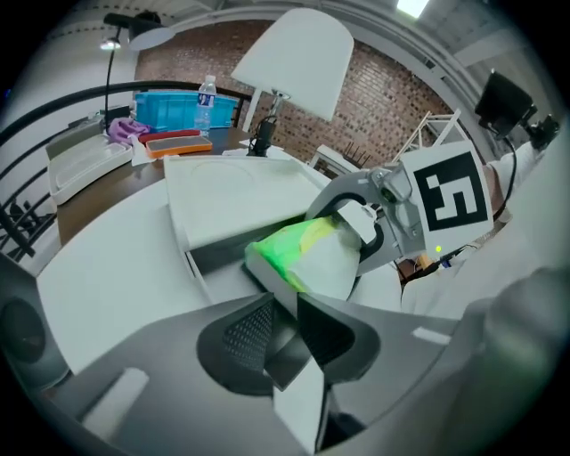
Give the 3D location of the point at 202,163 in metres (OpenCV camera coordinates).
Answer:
(-0.115, -0.089, 0.160)

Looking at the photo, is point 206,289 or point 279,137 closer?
point 206,289

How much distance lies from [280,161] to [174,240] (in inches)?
9.34

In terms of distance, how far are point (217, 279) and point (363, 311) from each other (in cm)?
14.7

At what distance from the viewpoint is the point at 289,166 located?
0.881 ft

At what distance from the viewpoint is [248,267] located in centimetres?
14.9

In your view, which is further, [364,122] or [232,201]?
[364,122]

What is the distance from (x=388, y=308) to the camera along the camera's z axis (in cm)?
22.7

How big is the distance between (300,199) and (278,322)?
0.17 metres

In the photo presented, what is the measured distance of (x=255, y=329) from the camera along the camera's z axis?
8.2cm

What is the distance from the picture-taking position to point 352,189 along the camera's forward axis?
14.3cm

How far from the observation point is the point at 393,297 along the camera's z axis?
0.835ft

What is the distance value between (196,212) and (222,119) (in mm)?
715

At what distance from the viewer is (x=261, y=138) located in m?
0.28

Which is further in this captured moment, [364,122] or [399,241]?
[364,122]

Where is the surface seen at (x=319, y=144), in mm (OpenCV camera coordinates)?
(517, -1257, 1826)

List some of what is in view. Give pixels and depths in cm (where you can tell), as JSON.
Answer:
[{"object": "container", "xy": [232, 204], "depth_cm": 13.7}, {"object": "blue crate", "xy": [174, 106]}, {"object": "tissue pack", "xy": [304, 253], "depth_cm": 12.4}]

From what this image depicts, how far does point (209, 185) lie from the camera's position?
0.458 feet
